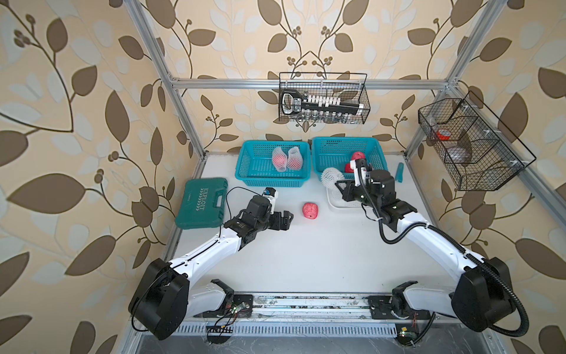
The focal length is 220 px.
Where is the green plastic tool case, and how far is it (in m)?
(202, 204), 0.965 m
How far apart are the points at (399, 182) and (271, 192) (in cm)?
70.4
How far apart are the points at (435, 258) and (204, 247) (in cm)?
53.8
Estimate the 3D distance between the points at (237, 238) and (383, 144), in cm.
97.2
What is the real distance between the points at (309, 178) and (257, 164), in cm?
32.5
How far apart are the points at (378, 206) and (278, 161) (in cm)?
59.4
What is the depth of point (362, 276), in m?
0.826
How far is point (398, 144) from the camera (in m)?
1.223
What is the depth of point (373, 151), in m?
1.161
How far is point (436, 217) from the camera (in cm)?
102.9
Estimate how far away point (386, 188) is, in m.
0.607
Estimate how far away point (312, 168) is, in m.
1.043
